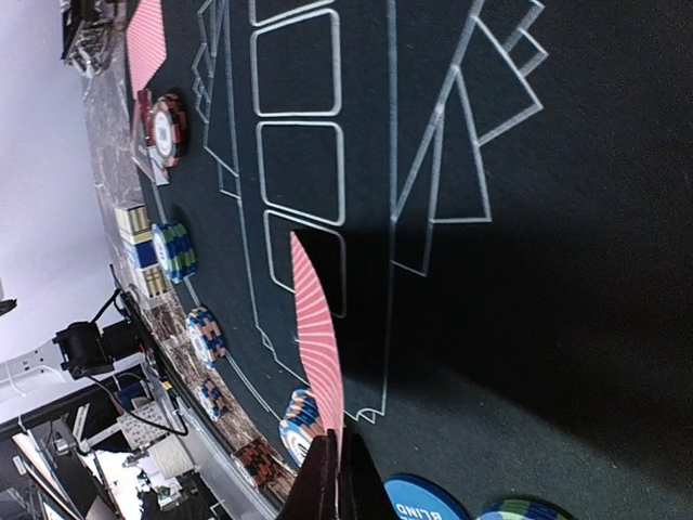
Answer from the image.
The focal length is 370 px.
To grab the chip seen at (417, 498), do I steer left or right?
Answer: right
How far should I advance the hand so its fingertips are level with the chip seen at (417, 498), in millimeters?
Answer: approx. 13 millimeters
